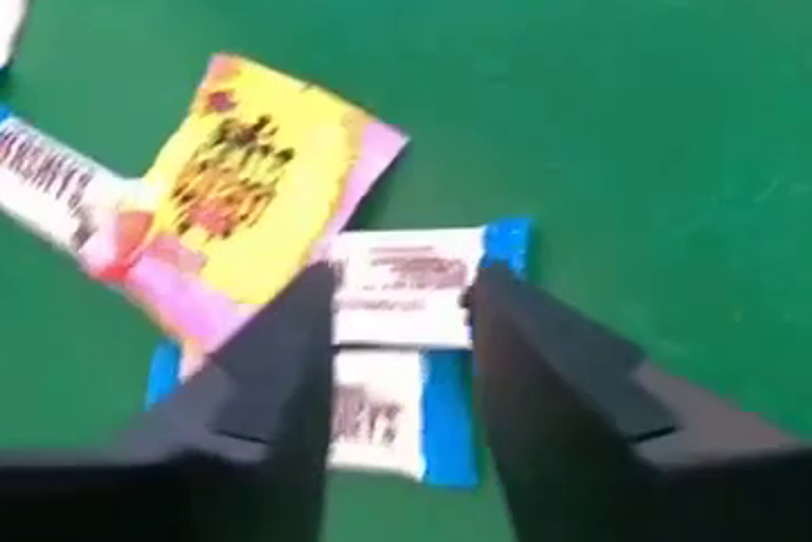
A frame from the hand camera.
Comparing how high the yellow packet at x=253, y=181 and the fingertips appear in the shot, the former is higher.
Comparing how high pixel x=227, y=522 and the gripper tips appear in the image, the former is lower.
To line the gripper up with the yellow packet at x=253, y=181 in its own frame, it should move 36 mm left and 23 mm down.
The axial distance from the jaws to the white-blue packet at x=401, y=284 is 68 mm.
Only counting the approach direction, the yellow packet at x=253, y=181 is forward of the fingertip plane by 103 mm.
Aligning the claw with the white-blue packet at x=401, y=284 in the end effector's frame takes 5 mm right and 38 mm down.
